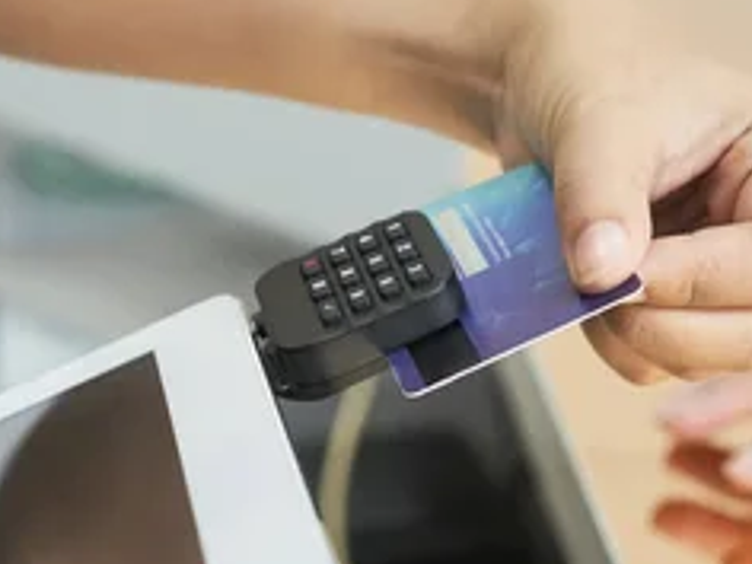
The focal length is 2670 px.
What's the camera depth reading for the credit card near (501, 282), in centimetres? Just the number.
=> 67.3
